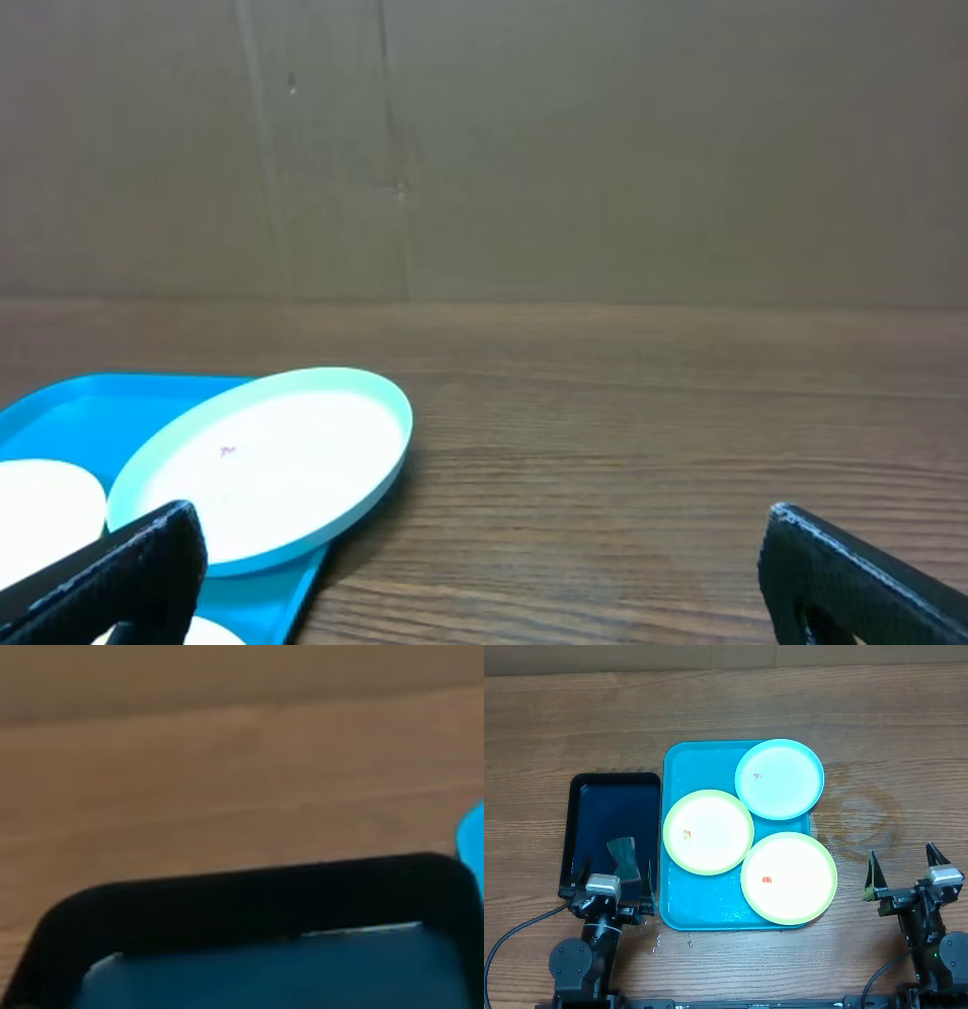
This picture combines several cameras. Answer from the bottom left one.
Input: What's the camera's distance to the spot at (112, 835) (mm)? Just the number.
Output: 485
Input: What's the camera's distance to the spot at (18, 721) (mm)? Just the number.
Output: 662
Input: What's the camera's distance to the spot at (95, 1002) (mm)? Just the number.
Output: 359
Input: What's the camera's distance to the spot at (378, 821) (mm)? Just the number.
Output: 450
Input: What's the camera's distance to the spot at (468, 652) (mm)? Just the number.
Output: 587
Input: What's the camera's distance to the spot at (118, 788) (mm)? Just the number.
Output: 537
